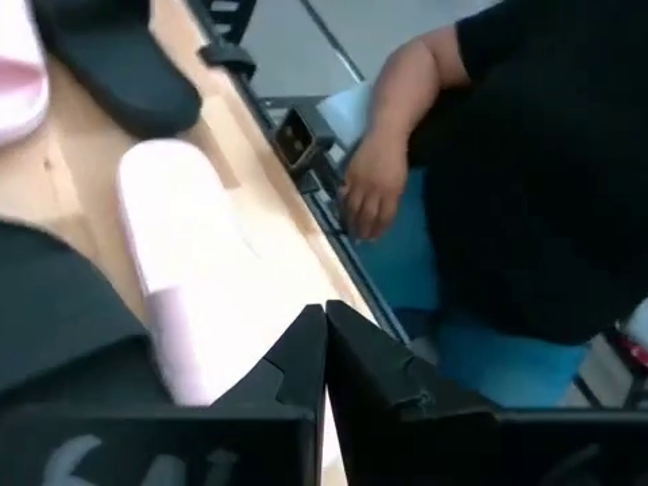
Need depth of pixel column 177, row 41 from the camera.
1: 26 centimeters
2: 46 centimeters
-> 2
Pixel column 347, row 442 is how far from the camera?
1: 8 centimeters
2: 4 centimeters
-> 1
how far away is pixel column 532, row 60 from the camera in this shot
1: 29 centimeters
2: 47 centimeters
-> 2
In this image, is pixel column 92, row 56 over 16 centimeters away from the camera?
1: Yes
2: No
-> 1
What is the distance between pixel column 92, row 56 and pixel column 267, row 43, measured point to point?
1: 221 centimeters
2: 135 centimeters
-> 1
